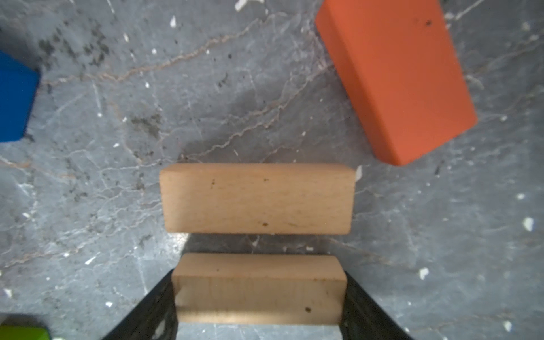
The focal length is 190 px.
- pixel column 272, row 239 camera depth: 93 mm
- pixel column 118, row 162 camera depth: 87 mm
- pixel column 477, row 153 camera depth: 83 mm
